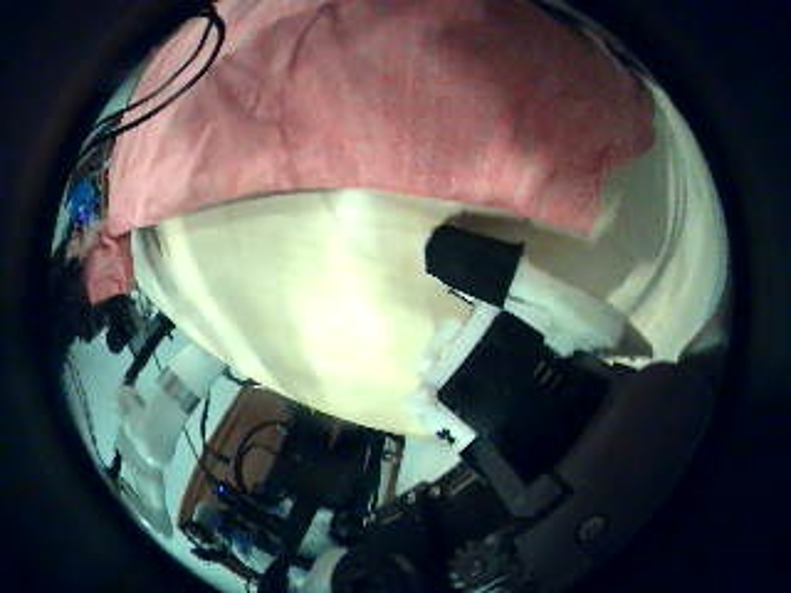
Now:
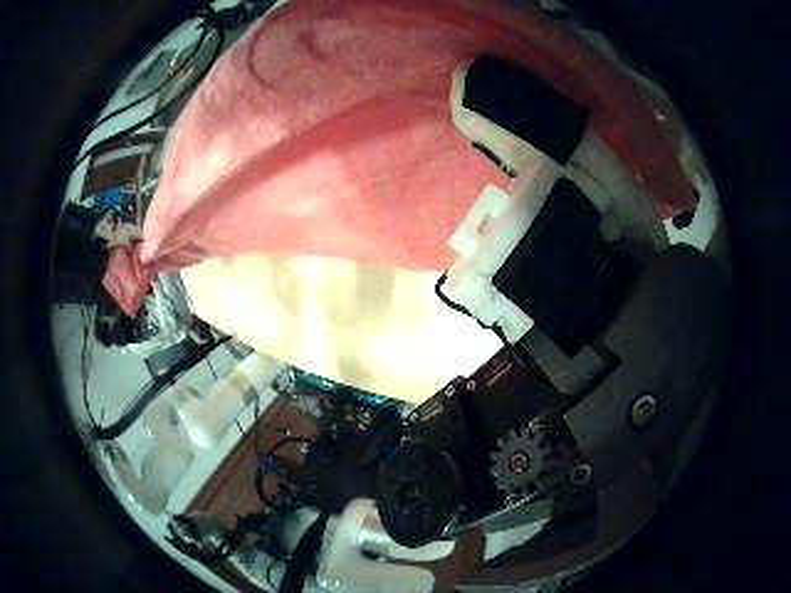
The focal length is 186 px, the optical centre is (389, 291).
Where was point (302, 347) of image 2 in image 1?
[224, 349]
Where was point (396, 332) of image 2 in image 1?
[359, 362]
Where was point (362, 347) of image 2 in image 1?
[297, 370]
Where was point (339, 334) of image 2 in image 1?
[255, 345]
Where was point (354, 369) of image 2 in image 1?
[299, 392]
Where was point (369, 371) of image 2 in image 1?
[323, 400]
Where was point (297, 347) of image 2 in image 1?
[219, 348]
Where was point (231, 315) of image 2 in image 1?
[158, 297]
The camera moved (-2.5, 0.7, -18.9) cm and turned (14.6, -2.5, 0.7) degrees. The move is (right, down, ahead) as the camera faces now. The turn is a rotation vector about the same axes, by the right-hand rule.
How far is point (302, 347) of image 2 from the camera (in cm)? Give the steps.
In image 1: (224, 349)
Lens distortion: too large to triangulate
Depth by eye ≈ 35.6 cm
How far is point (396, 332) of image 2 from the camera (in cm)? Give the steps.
In image 1: (359, 362)
Lens distortion: small
With the camera's turn undone = (359, 362) rotated by (-14.6, 2.5, -0.7) degrees = (365, 423)
Shift in y = 423 - 332 = 91 px
Pixels from centre = 423 - 291 = 132 px
Depth = (focal length * move down - pixels from centre * move ahead) / shift = (186 * 0.7 - 132 * (-18.9)) / 91 = (130.2 - (-2494.8)) / 91 = 2625 / 91 = 28.8 cm
